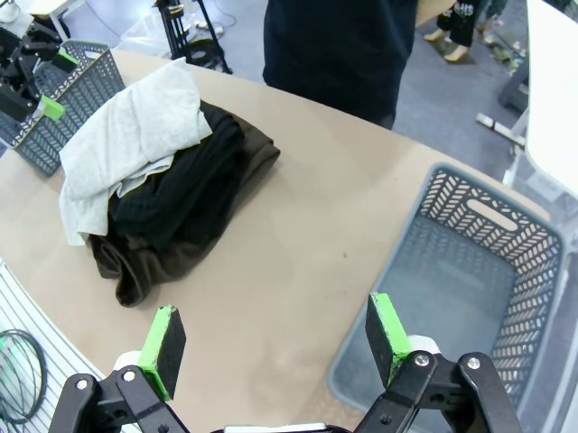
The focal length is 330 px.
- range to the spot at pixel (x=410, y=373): 3.5 in
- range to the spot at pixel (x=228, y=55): 79.1 in
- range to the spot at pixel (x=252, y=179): 19.7 in
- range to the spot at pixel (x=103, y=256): 17.7 in
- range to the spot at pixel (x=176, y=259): 17.6 in
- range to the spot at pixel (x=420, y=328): 16.3 in
